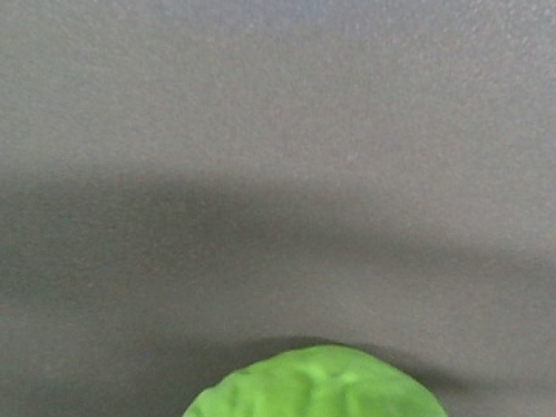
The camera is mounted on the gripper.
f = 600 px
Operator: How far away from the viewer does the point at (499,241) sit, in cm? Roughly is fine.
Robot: 14 centimeters.
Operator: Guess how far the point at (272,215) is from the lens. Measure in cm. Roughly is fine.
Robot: 15 centimeters.
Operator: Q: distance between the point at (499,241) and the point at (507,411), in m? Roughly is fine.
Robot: 0.05 meters.
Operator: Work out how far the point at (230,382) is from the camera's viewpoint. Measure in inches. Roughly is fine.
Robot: 5 inches.
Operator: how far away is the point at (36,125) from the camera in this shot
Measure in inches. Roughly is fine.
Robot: 6 inches.
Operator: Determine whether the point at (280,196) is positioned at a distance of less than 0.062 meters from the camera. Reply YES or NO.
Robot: NO.
